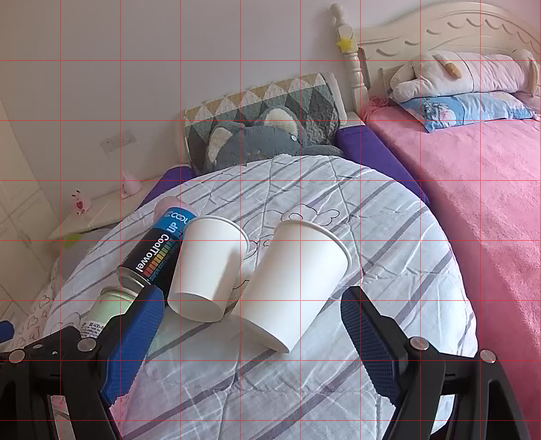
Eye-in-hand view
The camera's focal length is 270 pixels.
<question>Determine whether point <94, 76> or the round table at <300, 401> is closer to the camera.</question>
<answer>The round table at <300, 401>.</answer>
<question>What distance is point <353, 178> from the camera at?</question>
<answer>385 millimeters.</answer>
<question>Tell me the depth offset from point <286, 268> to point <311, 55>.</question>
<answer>879 millimeters.</answer>
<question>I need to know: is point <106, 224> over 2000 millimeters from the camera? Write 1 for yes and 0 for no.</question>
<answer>0</answer>
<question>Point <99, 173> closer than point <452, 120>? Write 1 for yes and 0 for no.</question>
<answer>0</answer>
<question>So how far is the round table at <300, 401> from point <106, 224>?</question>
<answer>1350 millimeters.</answer>
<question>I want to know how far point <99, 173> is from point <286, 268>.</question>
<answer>1712 millimeters.</answer>
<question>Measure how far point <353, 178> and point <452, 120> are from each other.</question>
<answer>746 millimeters.</answer>
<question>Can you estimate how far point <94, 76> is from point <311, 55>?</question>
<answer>1175 millimeters.</answer>
